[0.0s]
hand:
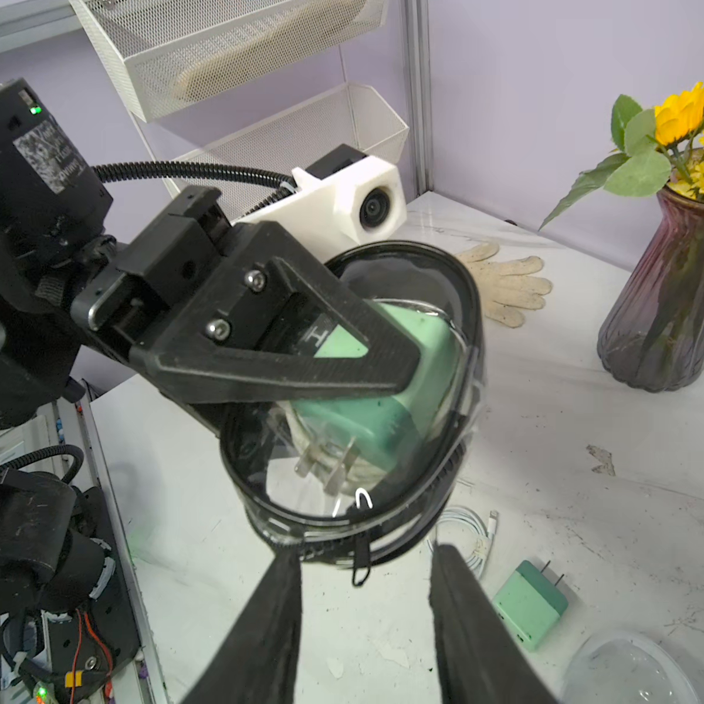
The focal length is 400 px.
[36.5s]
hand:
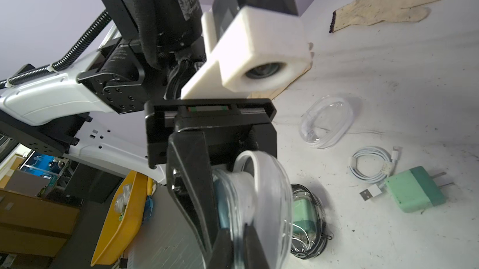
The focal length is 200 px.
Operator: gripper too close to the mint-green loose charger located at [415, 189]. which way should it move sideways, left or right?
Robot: left
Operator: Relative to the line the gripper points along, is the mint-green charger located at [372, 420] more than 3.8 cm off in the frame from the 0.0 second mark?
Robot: no
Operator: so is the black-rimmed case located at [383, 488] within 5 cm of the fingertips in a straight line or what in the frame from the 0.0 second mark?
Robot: yes
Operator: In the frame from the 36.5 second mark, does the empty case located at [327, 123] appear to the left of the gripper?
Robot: no
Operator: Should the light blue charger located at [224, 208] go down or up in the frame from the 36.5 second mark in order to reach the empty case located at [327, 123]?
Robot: up
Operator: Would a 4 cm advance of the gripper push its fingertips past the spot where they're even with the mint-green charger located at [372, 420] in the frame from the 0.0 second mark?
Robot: yes
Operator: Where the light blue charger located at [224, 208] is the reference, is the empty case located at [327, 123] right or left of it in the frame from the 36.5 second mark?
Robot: right
